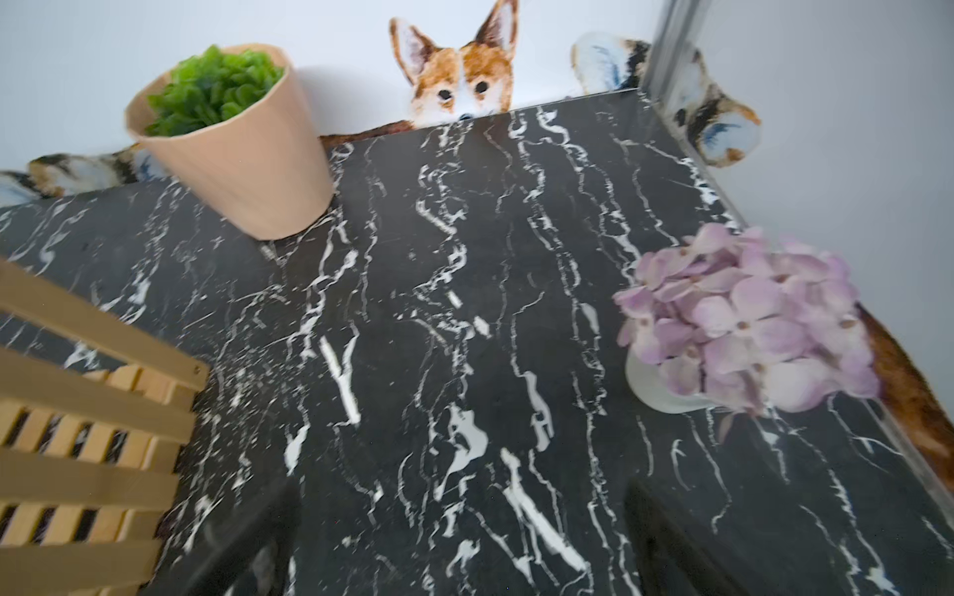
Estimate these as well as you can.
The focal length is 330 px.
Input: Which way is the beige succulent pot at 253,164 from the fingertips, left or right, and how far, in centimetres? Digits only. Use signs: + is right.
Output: -17.6
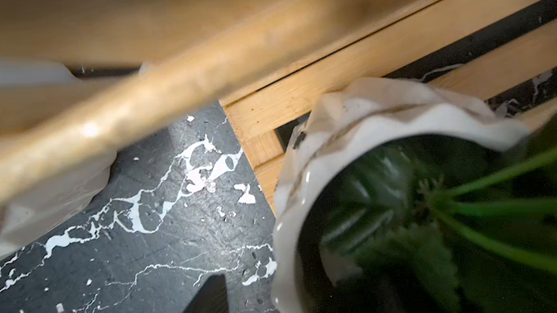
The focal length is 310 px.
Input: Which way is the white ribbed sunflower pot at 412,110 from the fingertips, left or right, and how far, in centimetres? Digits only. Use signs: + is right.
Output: 2.7
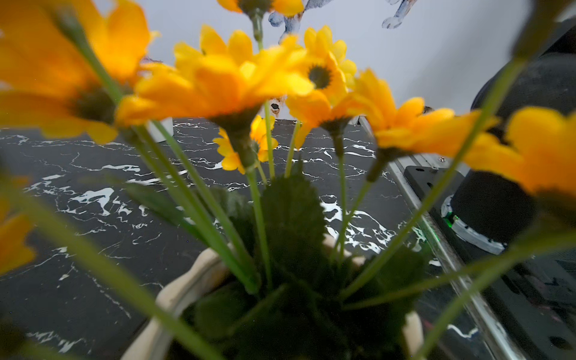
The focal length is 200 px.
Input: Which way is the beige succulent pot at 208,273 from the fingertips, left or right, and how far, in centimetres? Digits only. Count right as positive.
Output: -3.3
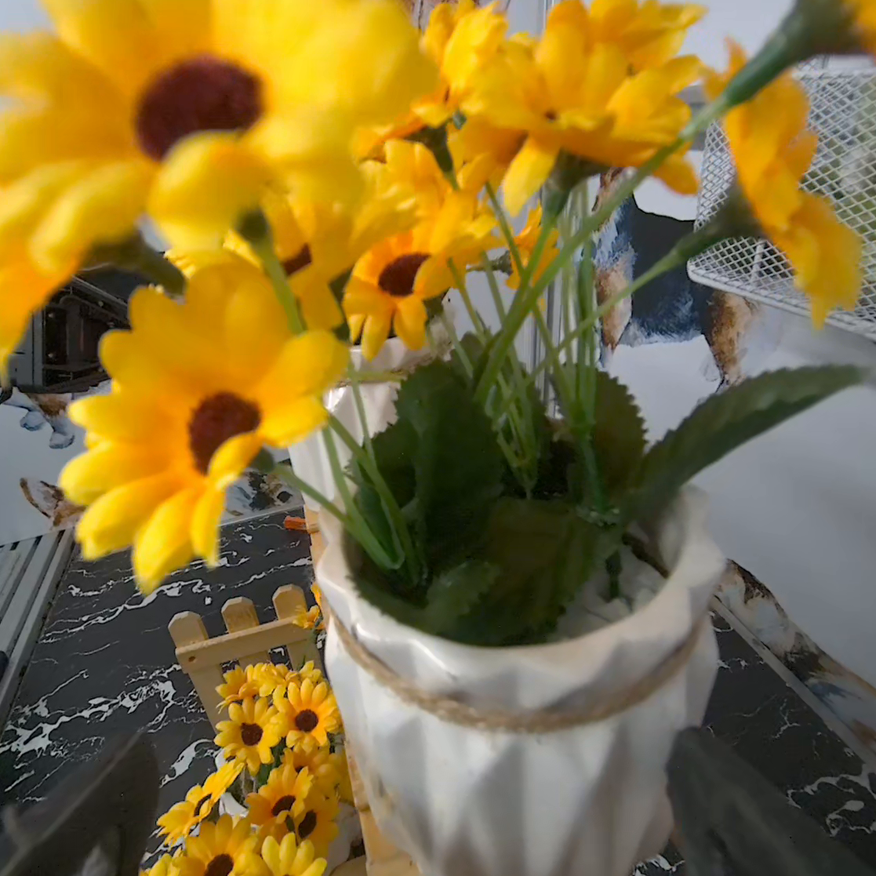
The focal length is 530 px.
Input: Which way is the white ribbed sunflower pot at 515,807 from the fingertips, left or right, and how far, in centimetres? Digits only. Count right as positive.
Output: 1.8
